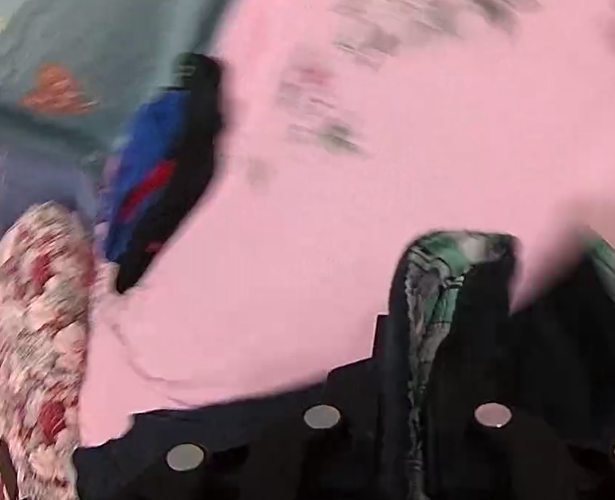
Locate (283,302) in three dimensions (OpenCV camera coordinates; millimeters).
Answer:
(-17, 35, 303)

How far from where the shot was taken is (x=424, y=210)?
231mm

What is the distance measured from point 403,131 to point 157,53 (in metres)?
0.516

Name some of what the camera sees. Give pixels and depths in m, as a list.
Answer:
- floral pillow (32, 344): 0.720 m

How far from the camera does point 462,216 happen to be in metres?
0.210

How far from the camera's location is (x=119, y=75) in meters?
0.658

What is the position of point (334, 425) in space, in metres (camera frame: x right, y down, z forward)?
(0.004, 0.033, 0.080)

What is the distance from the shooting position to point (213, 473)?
7.0 centimetres

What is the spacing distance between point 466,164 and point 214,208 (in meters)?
0.280

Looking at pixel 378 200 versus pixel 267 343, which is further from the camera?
pixel 267 343

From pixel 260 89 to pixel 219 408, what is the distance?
11.87 inches

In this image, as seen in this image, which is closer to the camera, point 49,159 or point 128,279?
point 128,279

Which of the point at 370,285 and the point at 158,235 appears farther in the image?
the point at 158,235

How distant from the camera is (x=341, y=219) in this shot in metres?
0.283

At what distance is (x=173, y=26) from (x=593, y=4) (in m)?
0.563

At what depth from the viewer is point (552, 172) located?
6.99 inches

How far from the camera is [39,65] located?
0.609 metres

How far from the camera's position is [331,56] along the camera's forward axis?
0.359 metres
